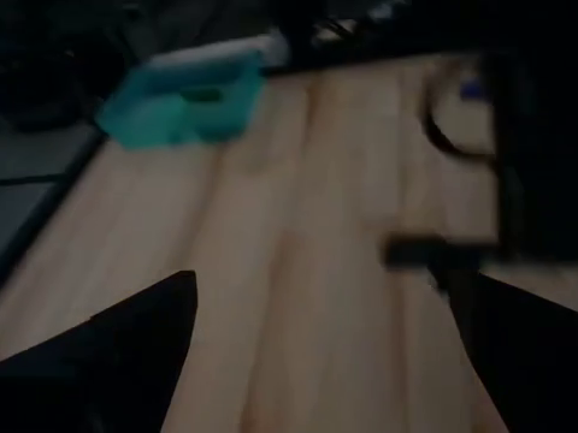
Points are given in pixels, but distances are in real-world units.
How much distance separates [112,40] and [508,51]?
2514 mm

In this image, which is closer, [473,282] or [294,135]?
[473,282]

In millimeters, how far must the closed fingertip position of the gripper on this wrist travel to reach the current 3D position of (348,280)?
306

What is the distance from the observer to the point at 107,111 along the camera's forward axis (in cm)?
66.7

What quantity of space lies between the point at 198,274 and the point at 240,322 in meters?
0.091

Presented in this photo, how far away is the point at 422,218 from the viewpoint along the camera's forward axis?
0.438 m

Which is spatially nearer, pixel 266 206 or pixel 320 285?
pixel 320 285

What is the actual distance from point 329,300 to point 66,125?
294.9 centimetres

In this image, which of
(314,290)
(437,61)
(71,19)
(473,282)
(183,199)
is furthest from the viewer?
(71,19)

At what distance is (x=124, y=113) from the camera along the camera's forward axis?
70.4 centimetres

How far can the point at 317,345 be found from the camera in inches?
14.51

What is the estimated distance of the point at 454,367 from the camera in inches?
12.82

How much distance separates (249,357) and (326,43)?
584mm

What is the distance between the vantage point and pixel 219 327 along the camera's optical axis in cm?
40.7

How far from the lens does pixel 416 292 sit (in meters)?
0.379

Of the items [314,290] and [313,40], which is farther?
[313,40]

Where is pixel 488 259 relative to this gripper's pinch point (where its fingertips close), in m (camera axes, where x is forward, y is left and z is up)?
(0.117, -0.106, -0.005)

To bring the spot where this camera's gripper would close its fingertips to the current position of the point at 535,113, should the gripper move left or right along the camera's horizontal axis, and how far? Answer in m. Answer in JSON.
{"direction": "right", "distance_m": 0.119}

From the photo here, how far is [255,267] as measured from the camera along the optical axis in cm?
44.9

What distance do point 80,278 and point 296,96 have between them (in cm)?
44.1

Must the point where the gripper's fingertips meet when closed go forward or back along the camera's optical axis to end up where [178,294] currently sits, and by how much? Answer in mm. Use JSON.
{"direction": "back", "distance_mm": 20}

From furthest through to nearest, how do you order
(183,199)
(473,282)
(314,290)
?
1. (183,199)
2. (314,290)
3. (473,282)

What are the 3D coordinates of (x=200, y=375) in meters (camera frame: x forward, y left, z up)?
(0.377, 0.086, -0.155)

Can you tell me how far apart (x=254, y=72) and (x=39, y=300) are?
48.5 cm

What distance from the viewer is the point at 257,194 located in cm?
53.2

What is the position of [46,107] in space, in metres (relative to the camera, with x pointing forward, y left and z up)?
(2.708, 1.695, 0.761)

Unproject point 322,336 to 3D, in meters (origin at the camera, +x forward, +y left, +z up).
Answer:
(0.373, -0.032, -0.115)
